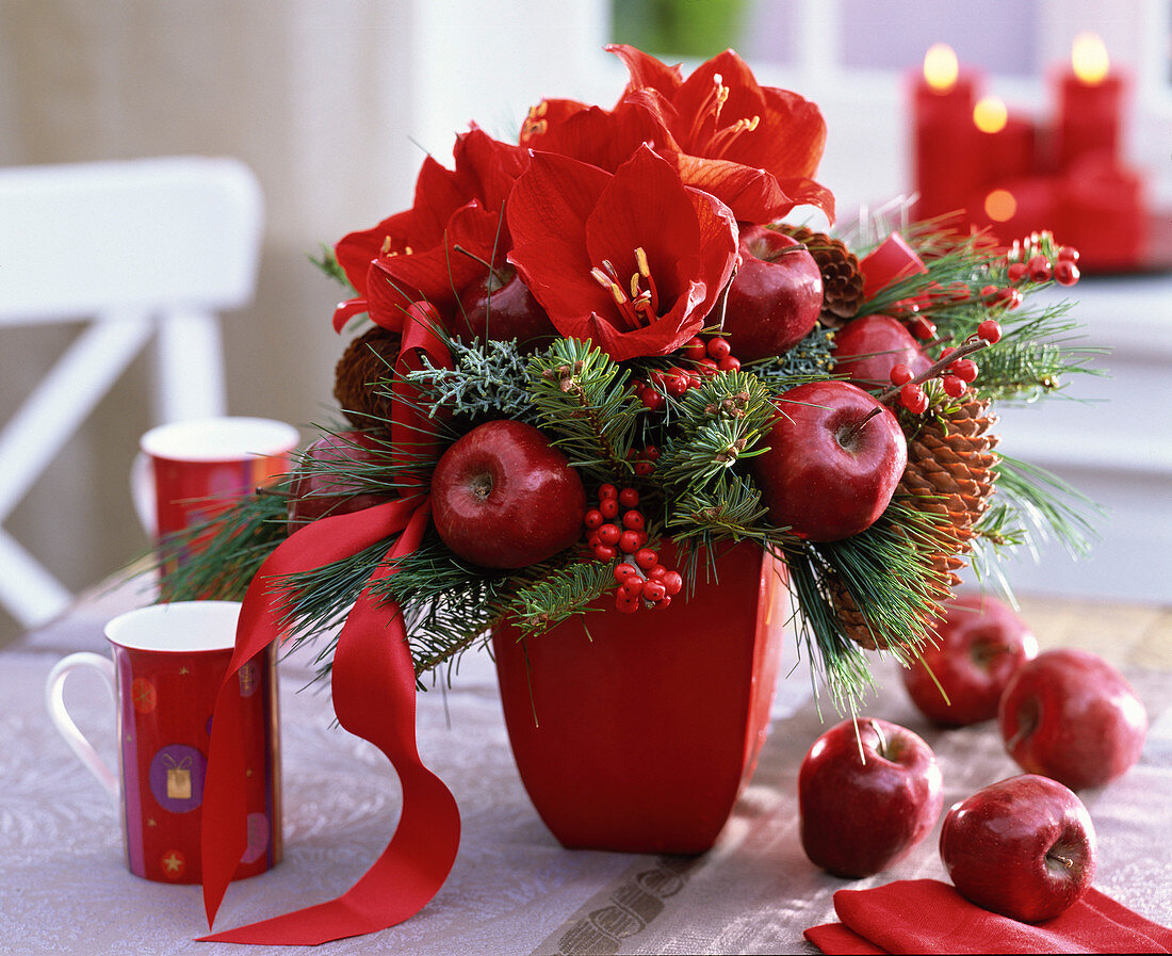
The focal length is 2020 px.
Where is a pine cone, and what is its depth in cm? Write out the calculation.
Position in the image: (942, 493)
Endpoints: (869, 646), (987, 400)
Size in pixels = √((987 − 869)² + (646 − 400)²) = 273 px
Physical size ≈ 11.7 cm
Distance = focal length × physical size ÷ size in pixels = 2020 × 11.7 ÷ 273 = 86.6 cm
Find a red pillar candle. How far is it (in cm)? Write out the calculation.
Position in the image: (945, 135)
Endpoints: (940, 44), (945, 212)
Size in pixels = √((945 − 940)² + (212 − 44)²) = 168 px
Physical size ≈ 15.9 cm
Distance = focal length × physical size ÷ size in pixels = 2020 × 15.9 ÷ 168 = 191.2 cm
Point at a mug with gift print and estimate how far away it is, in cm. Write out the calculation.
Position in the image: (177, 734)
Endpoints: (153, 605), (200, 877)
Size in pixels = √((200 − 153)² + (877 − 605)²) = 276 px
Physical size ≈ 12.6 cm
Distance = focal length × physical size ÷ size in pixels = 2020 × 12.6 ÷ 276 = 92.2 cm
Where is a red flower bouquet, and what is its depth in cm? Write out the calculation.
Position in the image: (631, 463)
Endpoints: (209, 807), (940, 223)
Size in pixels = √((940 − 209)² + (807 − 223)²) = 936 px
Physical size ≈ 40.3 cm
Distance = focal length × physical size ÷ size in pixels = 2020 × 40.3 ÷ 936 = 87.0 cm
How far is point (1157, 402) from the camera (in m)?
1.88
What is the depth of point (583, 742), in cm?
92.2
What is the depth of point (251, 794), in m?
0.93
